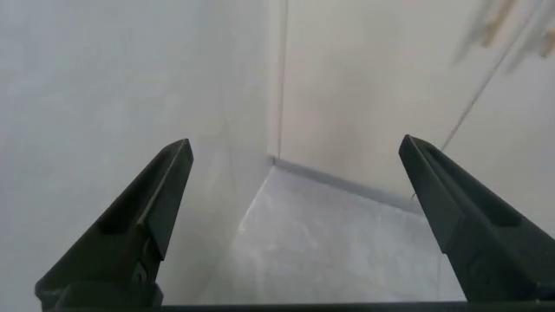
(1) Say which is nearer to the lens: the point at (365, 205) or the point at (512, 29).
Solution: The point at (512, 29)
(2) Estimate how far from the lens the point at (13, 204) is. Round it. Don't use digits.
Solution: Twenty-three centimetres
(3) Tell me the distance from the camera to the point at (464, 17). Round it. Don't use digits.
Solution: Forty-three centimetres
